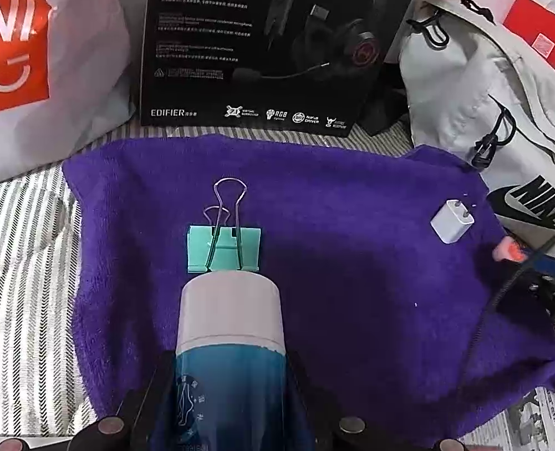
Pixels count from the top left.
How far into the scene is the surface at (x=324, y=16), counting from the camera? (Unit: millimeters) 236 millimeters
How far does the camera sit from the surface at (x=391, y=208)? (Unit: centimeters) 28.3 centimeters
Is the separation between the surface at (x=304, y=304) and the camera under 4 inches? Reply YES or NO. NO
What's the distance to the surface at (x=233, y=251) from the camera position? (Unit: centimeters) 19.2 centimeters
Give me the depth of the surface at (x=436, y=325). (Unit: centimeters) 21.7 centimeters
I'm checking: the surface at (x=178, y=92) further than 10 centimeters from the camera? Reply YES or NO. YES
